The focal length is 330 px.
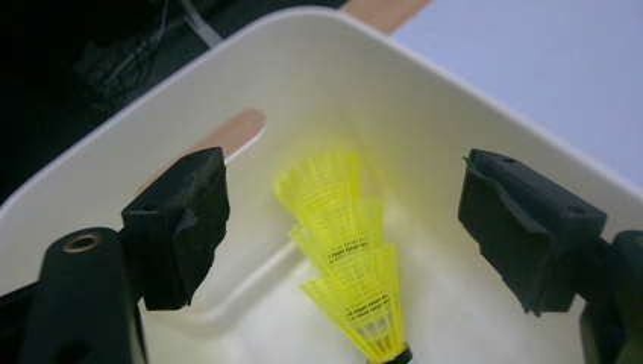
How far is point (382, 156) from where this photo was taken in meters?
0.21

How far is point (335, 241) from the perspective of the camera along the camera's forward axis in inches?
8.05

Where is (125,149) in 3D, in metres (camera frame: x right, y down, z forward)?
(-0.095, -0.016, 0.158)

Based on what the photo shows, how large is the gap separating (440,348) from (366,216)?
0.307ft

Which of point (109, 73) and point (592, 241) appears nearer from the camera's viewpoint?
point (592, 241)

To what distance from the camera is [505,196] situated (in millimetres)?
84

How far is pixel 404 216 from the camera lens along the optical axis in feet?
0.78

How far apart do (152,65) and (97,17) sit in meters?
0.29

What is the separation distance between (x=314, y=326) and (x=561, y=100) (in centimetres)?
26.2

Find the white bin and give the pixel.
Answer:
(455, 97)

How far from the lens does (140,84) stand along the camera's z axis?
1463 mm

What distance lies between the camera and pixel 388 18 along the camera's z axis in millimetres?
360

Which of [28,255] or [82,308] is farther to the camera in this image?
[28,255]

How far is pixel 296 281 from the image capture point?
24.1 cm

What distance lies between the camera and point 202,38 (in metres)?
1.48

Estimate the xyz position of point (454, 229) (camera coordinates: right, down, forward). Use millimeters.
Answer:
(83, 30, 206)

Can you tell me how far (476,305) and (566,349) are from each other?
0.167 ft

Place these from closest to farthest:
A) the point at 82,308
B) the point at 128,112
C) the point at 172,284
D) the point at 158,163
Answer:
the point at 82,308, the point at 172,284, the point at 128,112, the point at 158,163
